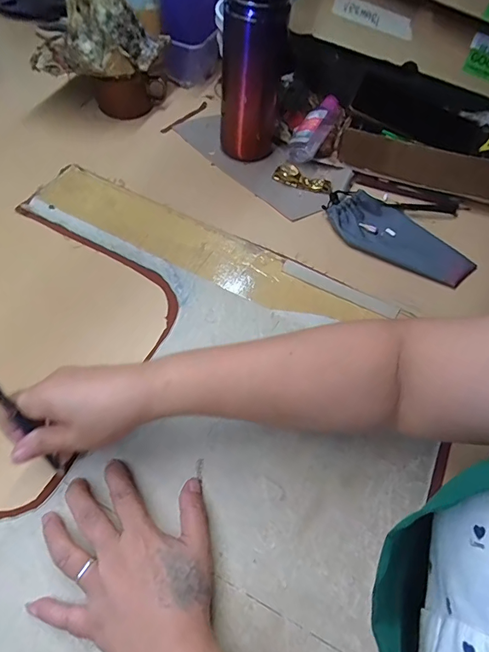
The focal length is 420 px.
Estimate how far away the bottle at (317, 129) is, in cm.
58.1
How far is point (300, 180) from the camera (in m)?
0.545
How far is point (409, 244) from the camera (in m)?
0.502
